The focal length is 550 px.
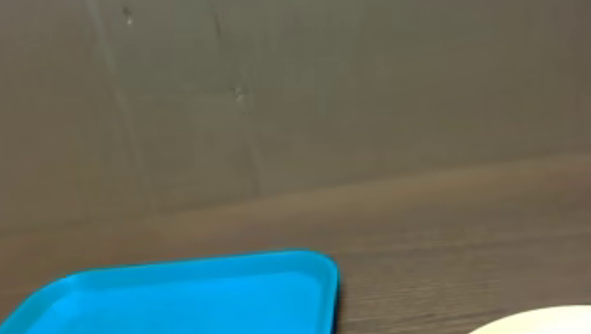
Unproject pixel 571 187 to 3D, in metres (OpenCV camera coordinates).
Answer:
(0.257, 0.019, 0.518)

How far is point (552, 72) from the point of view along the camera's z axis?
55.8 centimetres

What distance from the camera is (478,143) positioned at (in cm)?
59.4

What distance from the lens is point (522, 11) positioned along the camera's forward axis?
1.778 ft

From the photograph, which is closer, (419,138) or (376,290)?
(376,290)

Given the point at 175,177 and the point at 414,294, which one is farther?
the point at 175,177

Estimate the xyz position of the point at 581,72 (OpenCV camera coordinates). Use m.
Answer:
(0.281, -0.093, 0.554)

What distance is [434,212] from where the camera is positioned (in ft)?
1.738

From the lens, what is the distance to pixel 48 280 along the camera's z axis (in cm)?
57.1

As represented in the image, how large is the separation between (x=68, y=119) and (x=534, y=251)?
0.526 meters

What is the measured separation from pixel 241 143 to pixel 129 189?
0.524 ft

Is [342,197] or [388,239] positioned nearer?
[388,239]

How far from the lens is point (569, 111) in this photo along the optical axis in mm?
569

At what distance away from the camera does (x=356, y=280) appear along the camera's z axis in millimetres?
450

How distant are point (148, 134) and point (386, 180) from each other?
0.283 m

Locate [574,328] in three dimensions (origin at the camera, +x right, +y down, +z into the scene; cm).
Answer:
(16.0, 9.2, 31.3)

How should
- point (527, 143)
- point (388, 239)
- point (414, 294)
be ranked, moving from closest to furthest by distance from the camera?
point (414, 294)
point (388, 239)
point (527, 143)

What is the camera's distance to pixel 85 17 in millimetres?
608

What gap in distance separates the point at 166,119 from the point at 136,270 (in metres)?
0.194

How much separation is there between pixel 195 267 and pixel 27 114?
32.2 cm

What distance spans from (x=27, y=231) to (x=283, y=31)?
43.4 centimetres

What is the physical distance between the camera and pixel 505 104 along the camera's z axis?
1.889 ft

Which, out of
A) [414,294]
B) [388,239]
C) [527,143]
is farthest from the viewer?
[527,143]
